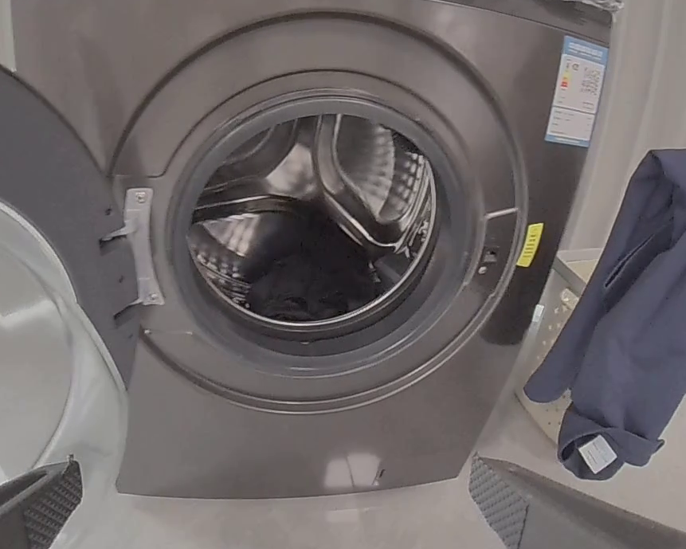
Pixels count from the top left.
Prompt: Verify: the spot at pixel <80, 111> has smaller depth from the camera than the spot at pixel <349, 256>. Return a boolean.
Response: true

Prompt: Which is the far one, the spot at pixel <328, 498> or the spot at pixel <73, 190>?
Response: the spot at pixel <328, 498>

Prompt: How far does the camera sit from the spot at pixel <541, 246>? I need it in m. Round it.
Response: 0.48 m

